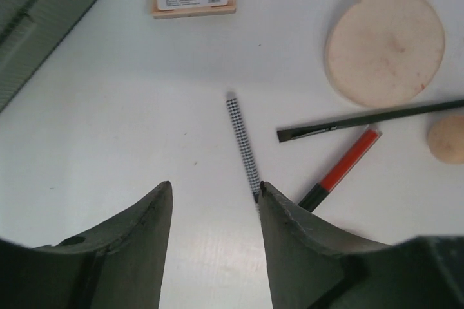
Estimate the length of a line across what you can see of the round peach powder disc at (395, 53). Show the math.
Physical size ~ 8.9 cm
Edge pixels: (326, 53), (443, 53)
Size in pixels = 443 - 326 = 117 px
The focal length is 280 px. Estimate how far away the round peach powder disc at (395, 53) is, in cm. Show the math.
Distance = focal length * physical size / size in pixels = 280 * 8.9 / 117 = 21.3 cm
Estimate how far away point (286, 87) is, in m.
0.238
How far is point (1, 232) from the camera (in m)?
0.284
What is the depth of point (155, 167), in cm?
25.9
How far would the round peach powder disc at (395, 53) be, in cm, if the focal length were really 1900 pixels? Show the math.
Distance = focal length * physical size / size in pixels = 1900 * 8.9 / 117 = 144.5 cm
